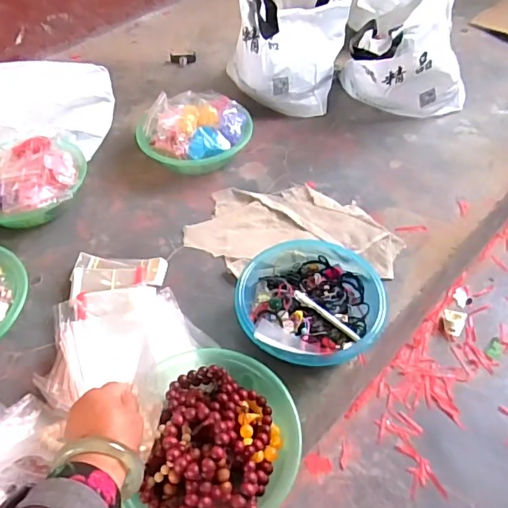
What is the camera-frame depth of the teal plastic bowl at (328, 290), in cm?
79.5
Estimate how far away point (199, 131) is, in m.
0.992
